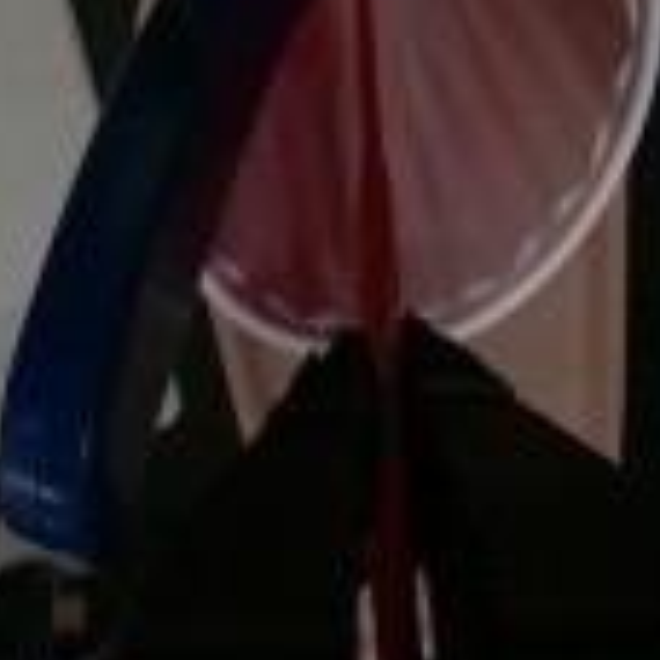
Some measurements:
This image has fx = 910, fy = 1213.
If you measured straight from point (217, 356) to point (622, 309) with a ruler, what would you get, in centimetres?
16
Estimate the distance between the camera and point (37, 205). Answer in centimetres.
29
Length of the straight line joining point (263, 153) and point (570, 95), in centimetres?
7
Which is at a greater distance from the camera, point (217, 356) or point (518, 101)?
point (217, 356)
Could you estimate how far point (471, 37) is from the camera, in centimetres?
23
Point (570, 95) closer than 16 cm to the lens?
no
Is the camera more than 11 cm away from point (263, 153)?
yes
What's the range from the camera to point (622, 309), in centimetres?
35
